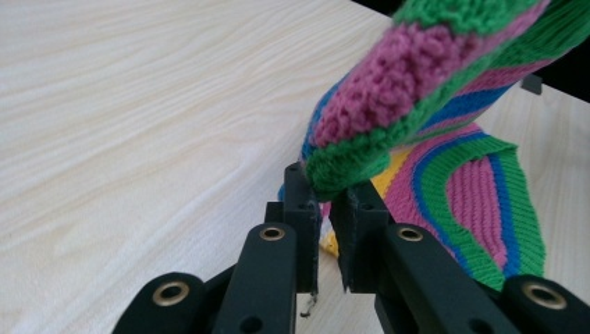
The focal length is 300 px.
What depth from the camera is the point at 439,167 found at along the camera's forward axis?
0.200 meters

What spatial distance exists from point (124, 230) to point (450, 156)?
0.668 ft

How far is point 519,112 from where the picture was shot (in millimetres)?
288

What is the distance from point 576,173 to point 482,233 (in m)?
0.140

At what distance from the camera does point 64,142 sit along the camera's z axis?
0.549ft

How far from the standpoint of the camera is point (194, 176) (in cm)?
16.8

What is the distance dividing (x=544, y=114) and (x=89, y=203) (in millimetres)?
382

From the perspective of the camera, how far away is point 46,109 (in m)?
0.182

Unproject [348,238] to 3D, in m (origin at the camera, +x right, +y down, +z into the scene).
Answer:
(0.015, 0.019, 0.080)

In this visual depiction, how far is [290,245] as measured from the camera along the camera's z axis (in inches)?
2.64

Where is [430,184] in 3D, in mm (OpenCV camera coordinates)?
(86, 11, 187)

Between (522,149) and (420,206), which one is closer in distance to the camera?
(420,206)

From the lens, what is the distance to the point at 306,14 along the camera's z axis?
0.353 metres

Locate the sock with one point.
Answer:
(362,157)

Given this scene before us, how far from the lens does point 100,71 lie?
215 mm

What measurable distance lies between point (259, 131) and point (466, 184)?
0.138m

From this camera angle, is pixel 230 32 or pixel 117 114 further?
pixel 230 32
